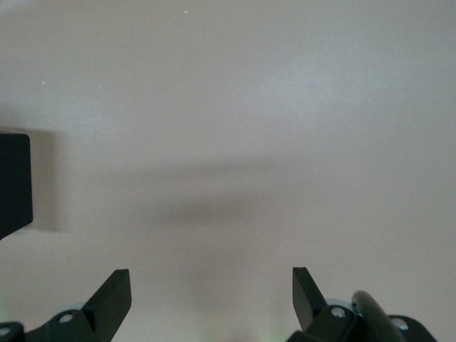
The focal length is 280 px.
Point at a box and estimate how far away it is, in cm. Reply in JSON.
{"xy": [13, 183], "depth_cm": 60.8}
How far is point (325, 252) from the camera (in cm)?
59.5
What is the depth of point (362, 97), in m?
0.53
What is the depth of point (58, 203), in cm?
66.7
